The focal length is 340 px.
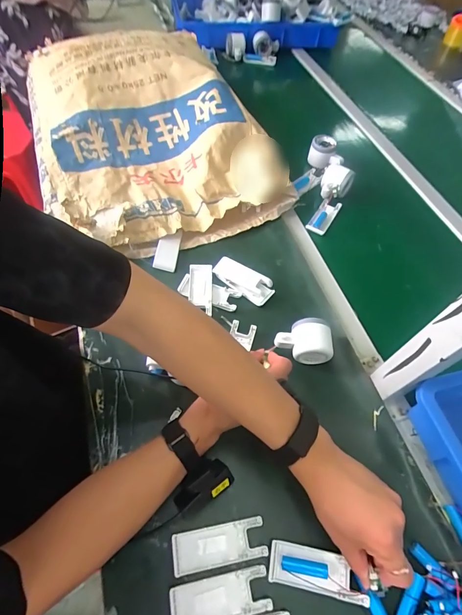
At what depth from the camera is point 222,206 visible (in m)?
0.678

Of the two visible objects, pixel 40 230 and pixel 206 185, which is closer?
pixel 40 230

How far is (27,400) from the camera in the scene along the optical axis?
1.249ft

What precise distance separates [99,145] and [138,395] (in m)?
0.573

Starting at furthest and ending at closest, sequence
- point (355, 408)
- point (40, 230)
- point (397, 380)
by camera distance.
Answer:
point (355, 408)
point (397, 380)
point (40, 230)

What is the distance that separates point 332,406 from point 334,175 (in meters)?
0.509

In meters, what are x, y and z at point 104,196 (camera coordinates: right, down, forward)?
(-0.245, -0.215, 0.654)

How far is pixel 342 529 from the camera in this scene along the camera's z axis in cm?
32.5

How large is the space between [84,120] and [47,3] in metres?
0.655

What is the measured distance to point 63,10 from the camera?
1101 millimetres

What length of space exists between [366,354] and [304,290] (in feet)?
0.488

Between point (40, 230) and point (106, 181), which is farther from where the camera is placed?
point (106, 181)

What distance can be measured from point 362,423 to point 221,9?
5.202 feet

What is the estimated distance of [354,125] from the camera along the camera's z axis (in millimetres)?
1082

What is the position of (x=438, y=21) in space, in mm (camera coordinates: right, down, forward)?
(929, -1284, 1510)

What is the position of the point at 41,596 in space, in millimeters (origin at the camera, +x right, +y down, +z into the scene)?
(-175, 266, 310)

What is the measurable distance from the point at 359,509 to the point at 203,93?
878mm

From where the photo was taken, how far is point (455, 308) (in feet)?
1.076

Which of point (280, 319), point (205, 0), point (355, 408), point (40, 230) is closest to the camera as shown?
point (40, 230)

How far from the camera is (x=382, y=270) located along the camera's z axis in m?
0.707

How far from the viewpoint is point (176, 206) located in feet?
2.222

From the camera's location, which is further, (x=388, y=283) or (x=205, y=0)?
(x=205, y=0)

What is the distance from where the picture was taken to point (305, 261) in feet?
2.111
